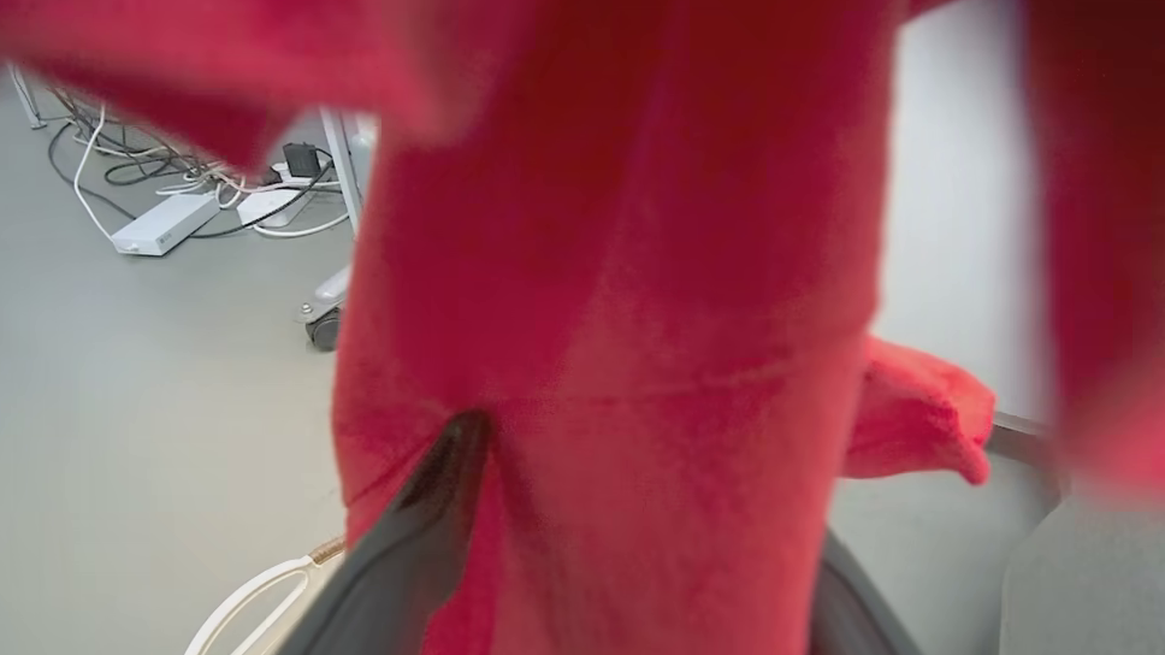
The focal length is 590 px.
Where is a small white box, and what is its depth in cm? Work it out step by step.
Location: (149, 235)
Endpoints: (124, 253), (212, 195)
Size in pixels = √((212 - 124)² + (253 - 195)²) = 105 px
Physical size ≈ 20.2 cm
Distance = focal length × physical size / size in pixels = 590 × 20.2 / 105 = 113.5 cm
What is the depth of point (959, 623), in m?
0.568
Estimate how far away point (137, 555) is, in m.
0.604
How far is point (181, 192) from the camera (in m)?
1.177
